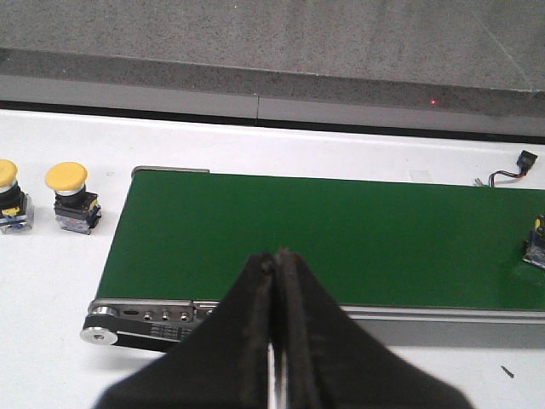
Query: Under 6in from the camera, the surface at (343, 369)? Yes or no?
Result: yes
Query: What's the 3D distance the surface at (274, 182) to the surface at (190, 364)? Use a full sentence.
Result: The direct distance between the surface at (274, 182) and the surface at (190, 364) works out to 14.7in.
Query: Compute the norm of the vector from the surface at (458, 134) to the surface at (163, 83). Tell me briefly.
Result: The surface at (458, 134) and the surface at (163, 83) are 17.5in apart.
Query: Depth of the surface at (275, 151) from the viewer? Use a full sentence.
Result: The distance from the camera to the surface at (275, 151) is 22.9in.
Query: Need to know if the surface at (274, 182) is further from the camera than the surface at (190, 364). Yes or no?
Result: yes
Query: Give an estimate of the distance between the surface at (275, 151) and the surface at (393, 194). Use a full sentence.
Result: In the real scene, the surface at (275, 151) and the surface at (393, 194) are separated by 7.7in, point to point.
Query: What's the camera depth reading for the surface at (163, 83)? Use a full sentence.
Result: From the look of it, the surface at (163, 83) is 22.1in from the camera.
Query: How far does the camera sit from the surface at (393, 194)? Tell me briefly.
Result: The surface at (393, 194) is at a depth of 17.4in.
